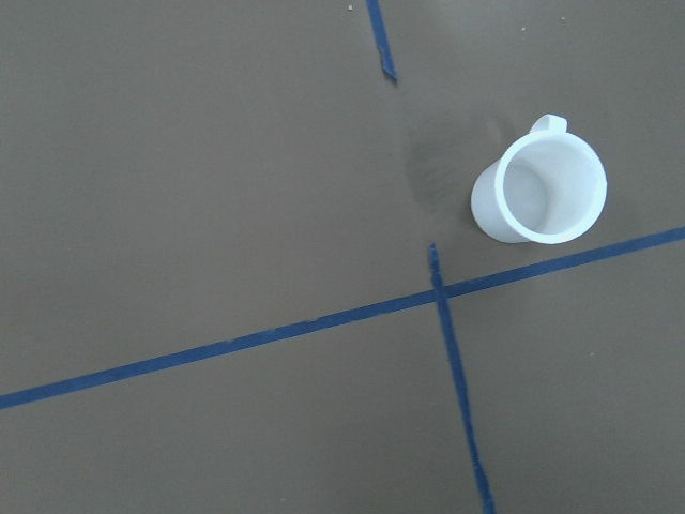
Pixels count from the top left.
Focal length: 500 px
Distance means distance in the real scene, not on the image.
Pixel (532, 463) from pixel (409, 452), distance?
0.100 m

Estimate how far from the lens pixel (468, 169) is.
0.409 m

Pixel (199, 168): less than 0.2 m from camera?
no

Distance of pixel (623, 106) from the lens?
0.422 m

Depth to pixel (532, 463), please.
0.395 m

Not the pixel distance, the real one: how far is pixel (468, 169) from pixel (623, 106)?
0.147 m

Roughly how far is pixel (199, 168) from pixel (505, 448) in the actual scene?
0.329 m

